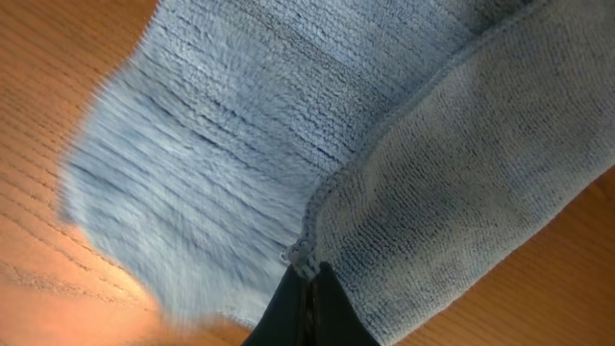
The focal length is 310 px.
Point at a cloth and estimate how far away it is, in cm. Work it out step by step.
Pixel: (396, 121)
Endpoints: (64, 172), (603, 172)
Size in pixels = 603 − 64 = 539 px
Actual size ≈ 26.1 cm
Depth = focal length × actual size ÷ size in pixels = 310 × 26.1 ÷ 539 = 15.0 cm
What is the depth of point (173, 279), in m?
0.163
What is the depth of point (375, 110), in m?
0.145
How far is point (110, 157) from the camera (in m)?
0.147
